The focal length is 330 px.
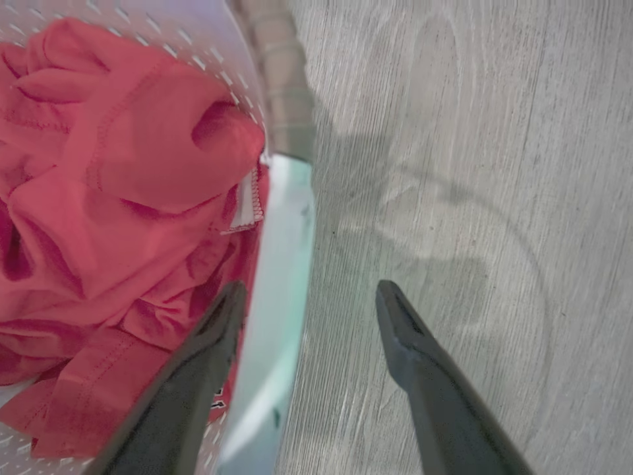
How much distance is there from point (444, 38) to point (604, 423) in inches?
11.54

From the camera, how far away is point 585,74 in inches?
8.39

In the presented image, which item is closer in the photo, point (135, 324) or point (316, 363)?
point (135, 324)

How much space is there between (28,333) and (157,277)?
0.08 m

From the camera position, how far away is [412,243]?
22.0 cm

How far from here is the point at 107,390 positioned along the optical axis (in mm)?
154

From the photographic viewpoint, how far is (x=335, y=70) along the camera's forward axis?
210mm

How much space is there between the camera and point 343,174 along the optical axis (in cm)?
21.6

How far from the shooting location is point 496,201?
21.8 cm

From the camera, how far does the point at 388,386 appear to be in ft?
0.75

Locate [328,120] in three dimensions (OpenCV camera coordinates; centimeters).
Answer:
(0.8, -7.7, 21.3)

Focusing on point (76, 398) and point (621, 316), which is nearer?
point (76, 398)

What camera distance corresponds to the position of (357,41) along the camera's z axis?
8.23 inches

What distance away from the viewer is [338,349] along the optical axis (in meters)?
0.23

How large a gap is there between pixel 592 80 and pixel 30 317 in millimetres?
367

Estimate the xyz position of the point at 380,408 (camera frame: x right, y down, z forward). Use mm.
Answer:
(45, 120, 229)

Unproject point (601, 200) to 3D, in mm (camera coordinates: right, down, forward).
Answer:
(192, -25, 219)

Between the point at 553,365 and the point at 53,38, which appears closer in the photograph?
the point at 53,38

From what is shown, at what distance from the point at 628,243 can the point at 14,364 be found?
15.47 inches

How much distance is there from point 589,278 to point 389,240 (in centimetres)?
14.1

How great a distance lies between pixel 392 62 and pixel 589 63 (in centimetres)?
13.2
